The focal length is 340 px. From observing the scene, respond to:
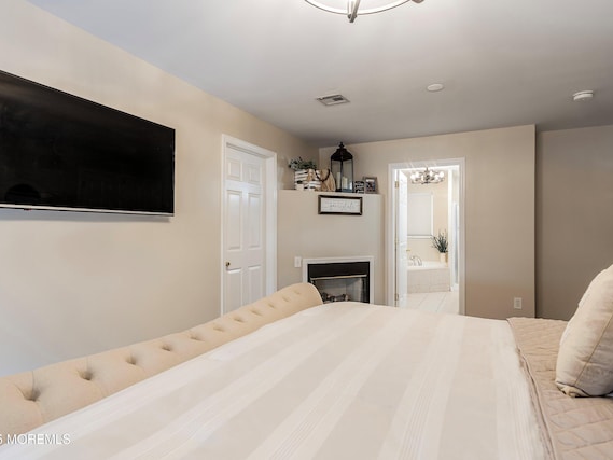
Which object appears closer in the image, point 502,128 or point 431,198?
point 502,128

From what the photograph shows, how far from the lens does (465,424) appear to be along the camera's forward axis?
0.80 meters

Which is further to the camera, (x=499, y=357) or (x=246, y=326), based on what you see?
(x=246, y=326)

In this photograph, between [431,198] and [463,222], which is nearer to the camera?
[463,222]

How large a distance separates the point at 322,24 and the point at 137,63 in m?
1.29

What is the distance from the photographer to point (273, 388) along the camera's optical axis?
97 cm

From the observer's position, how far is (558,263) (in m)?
3.88

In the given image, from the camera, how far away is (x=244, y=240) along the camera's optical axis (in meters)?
3.46

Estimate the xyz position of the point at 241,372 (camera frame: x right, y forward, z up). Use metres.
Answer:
(-0.20, 1.05, -0.44)

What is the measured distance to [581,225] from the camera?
379cm

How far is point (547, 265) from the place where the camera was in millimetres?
3924

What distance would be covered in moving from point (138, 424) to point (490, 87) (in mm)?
3096

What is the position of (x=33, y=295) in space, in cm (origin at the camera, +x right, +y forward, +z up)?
(-139, 176, -34)

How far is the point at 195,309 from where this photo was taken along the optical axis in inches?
111

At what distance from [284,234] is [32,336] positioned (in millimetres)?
2427

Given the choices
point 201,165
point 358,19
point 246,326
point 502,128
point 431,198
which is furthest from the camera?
point 431,198

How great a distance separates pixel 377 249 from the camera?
4.29m

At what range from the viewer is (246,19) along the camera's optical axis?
1881 millimetres

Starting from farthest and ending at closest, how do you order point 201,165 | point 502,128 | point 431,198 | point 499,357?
point 431,198, point 502,128, point 201,165, point 499,357

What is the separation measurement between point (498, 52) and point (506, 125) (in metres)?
1.79

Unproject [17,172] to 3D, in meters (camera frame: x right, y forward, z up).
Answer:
(-1.35, 1.61, 0.27)

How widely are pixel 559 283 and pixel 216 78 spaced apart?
418 cm

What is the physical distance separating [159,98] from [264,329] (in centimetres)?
191
